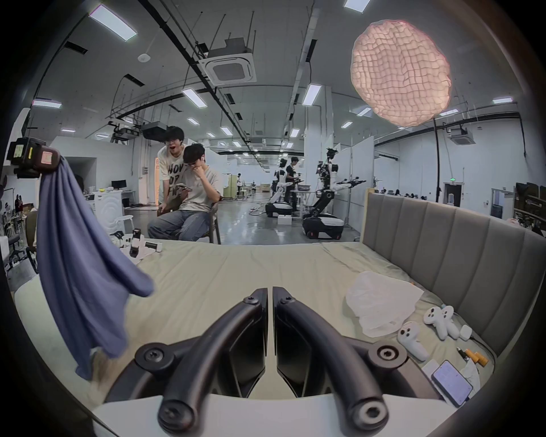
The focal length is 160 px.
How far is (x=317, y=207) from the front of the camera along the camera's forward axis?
105.26 inches

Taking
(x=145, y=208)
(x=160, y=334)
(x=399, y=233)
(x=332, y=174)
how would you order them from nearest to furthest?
(x=160, y=334)
(x=399, y=233)
(x=332, y=174)
(x=145, y=208)

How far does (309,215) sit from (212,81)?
3.627 m

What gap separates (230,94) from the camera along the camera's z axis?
5.303 meters

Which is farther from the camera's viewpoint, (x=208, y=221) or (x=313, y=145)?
(x=313, y=145)

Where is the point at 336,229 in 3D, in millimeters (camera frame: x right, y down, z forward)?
(1036, 170, 2512)

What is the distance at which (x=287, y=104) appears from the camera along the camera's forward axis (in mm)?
5788

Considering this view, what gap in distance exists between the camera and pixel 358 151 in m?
2.703

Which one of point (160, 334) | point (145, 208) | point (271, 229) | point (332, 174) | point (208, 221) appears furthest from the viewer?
point (145, 208)

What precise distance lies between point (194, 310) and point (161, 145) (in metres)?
8.301

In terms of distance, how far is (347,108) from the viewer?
212.77 inches

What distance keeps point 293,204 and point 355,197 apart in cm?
173.9

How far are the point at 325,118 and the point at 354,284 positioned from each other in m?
6.521

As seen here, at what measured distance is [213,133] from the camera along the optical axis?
22.887 feet

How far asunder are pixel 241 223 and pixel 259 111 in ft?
18.871

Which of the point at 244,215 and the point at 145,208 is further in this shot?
the point at 145,208

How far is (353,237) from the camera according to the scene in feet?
8.618

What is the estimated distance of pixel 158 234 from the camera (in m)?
1.123

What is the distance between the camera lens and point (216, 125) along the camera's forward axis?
21.716 feet

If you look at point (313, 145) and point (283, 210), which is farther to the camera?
point (313, 145)

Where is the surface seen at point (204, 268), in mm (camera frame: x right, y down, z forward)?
(-312, 227, 672)

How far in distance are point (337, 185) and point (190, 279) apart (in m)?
2.410

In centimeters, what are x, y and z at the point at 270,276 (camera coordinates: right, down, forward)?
(-1.3, 24.0, 65.1)
